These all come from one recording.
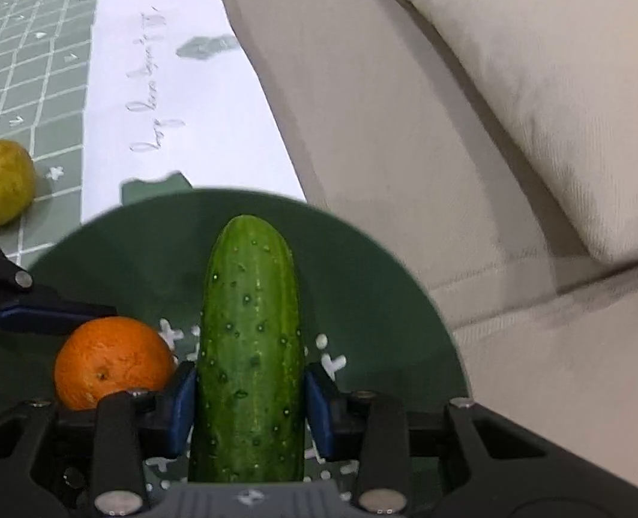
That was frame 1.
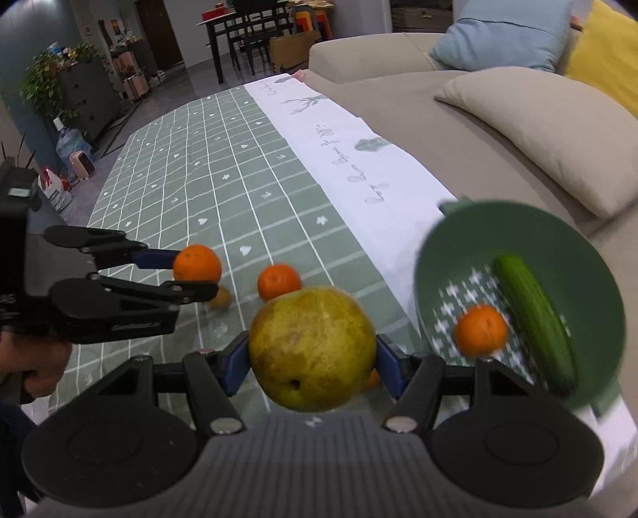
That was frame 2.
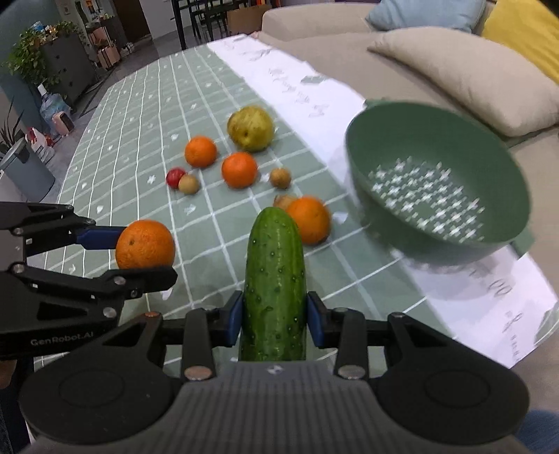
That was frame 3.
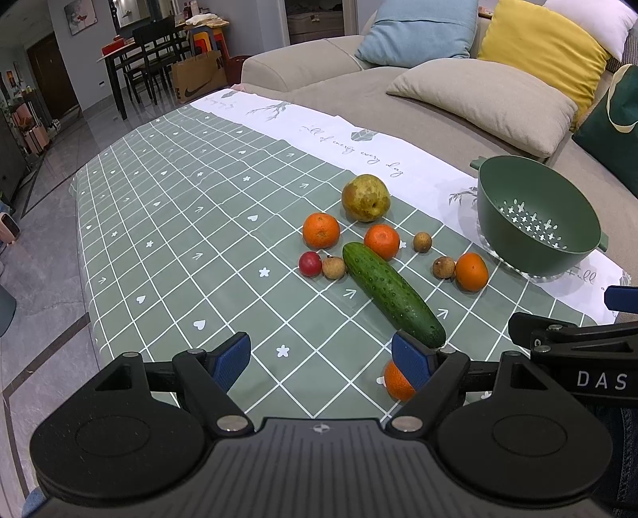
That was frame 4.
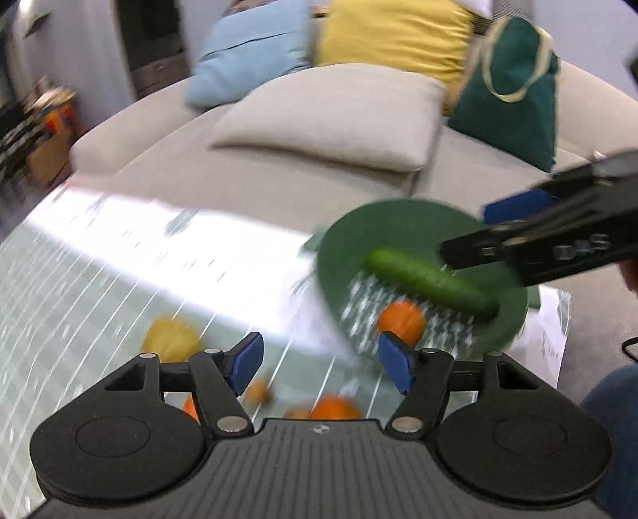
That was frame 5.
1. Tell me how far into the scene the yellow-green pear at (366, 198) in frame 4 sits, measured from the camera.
Depth: 35.1 centimetres.
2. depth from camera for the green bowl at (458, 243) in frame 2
24.3 centimetres or so.
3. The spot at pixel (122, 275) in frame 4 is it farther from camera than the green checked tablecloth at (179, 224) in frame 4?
no
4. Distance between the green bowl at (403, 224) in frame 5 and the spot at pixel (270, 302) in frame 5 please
Around 16.7 centimetres, point to point.
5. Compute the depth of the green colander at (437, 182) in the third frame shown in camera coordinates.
27.4 centimetres or so.
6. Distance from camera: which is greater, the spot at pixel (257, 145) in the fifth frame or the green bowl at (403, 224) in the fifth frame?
The spot at pixel (257, 145) in the fifth frame lies farther out.
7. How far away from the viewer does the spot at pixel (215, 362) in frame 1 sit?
That's 12.3 centimetres.
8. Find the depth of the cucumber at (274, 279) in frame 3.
Maybe 12.7 centimetres.
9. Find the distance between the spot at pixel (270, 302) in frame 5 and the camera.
It's 31.9 centimetres away.
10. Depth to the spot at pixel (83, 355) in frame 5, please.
I'd estimate 27.0 centimetres.
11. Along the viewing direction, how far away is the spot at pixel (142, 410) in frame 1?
Its depth is about 9.2 centimetres.
